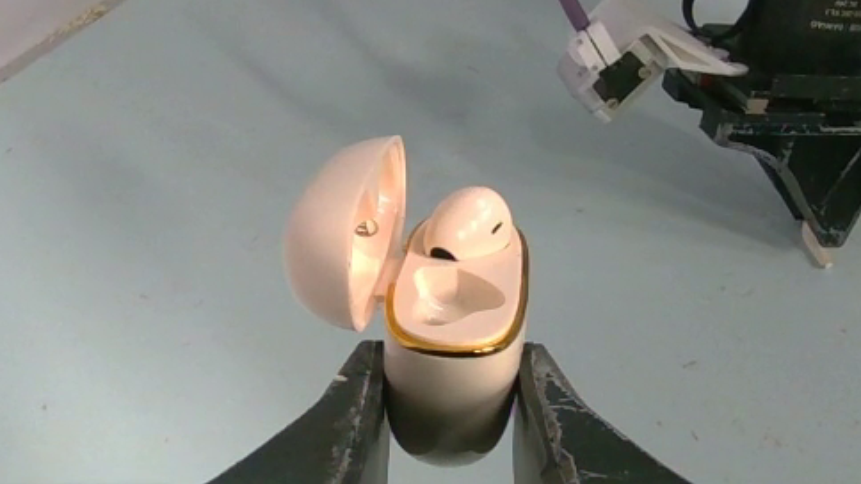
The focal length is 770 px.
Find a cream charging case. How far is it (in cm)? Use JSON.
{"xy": [360, 267], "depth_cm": 11.9}
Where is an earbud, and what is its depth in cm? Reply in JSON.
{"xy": [470, 226], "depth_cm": 14.0}
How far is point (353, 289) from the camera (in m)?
0.116
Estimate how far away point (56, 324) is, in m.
0.424
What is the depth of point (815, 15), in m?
0.327
